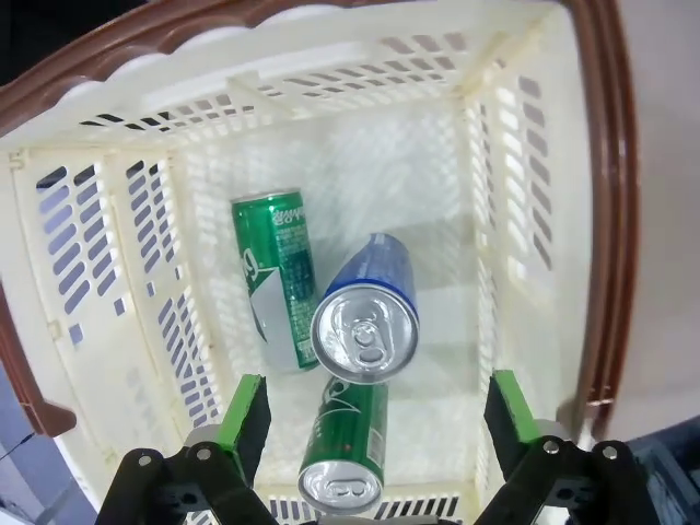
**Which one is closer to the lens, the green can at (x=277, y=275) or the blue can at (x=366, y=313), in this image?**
the blue can

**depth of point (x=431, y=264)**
30.2 cm

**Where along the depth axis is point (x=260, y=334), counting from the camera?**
28.1 cm

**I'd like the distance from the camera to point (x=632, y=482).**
6.8 cm

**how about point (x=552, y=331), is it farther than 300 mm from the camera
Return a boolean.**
false

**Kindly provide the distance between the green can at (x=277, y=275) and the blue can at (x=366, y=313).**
10.3 cm

